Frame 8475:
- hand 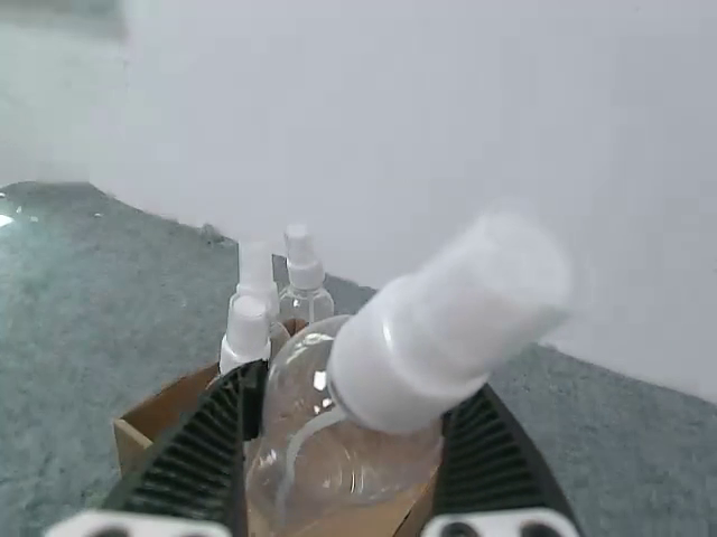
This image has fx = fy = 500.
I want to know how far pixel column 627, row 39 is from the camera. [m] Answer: ~0.379 meters
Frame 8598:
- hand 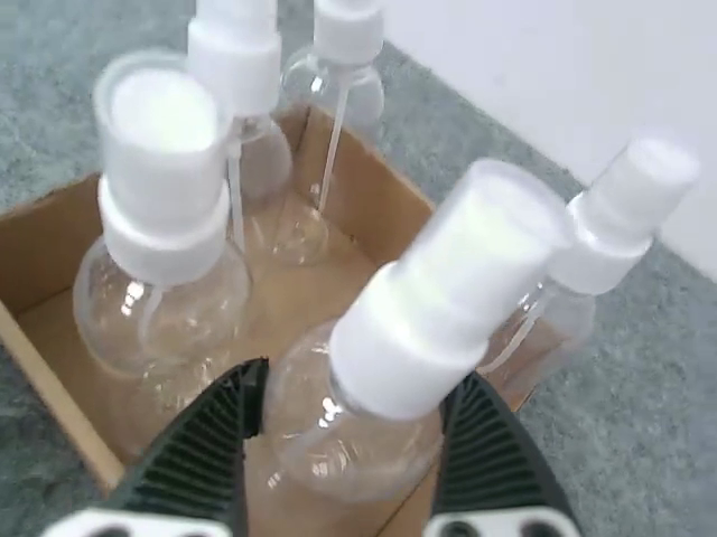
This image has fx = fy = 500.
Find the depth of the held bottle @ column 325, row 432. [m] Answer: ~0.107 meters
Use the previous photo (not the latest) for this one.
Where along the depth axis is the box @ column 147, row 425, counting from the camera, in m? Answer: ~0.297 meters
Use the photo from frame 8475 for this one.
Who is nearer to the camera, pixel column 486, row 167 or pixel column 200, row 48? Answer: pixel column 486, row 167
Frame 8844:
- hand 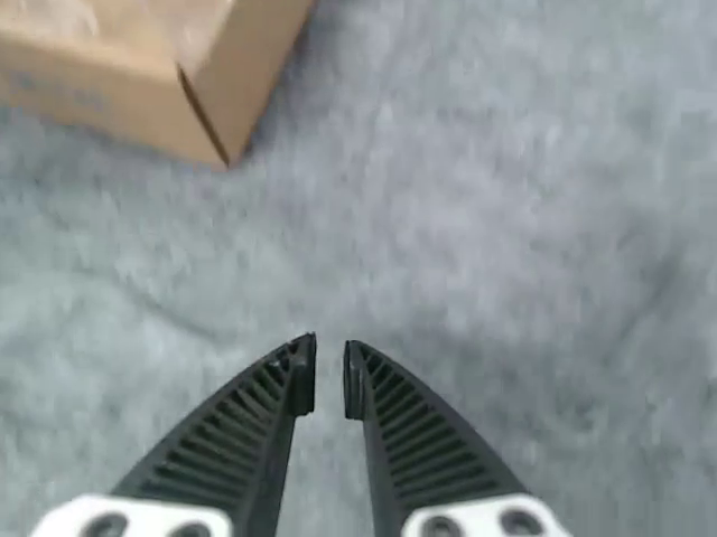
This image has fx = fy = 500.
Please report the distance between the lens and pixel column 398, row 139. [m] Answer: ~0.188 meters
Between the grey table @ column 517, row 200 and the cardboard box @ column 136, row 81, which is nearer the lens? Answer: the cardboard box
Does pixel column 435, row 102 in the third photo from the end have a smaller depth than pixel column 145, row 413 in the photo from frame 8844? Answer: no
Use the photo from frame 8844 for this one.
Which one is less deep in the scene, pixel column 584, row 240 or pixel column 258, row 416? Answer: pixel column 258, row 416
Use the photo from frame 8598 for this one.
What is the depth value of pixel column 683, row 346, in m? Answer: ~0.296 meters
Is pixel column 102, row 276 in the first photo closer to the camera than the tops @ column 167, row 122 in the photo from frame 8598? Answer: no
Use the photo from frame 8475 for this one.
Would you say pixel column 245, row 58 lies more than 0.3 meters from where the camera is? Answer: yes
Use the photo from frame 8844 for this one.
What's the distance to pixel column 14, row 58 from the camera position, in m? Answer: ~0.149 meters
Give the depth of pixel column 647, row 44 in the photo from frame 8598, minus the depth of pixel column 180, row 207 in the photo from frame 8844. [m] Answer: 0.114 meters
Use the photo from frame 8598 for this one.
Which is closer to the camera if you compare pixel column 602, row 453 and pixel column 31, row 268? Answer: pixel column 31, row 268
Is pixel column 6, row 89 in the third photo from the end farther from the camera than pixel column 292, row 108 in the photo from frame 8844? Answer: yes
